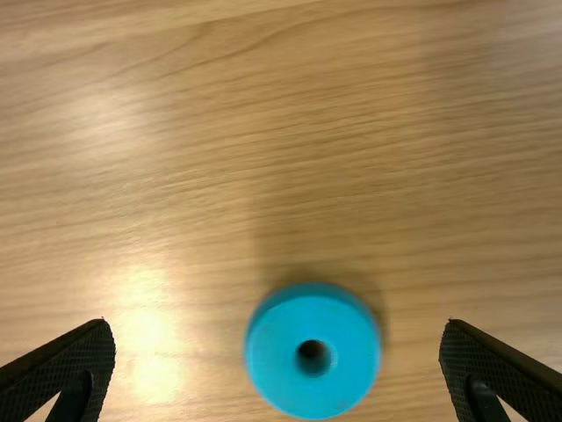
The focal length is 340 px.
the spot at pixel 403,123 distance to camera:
0.165 m.
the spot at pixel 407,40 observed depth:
0.164 m.
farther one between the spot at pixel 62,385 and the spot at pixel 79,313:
The spot at pixel 79,313.
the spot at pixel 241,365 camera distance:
0.173 m.
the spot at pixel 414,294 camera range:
0.168 m.
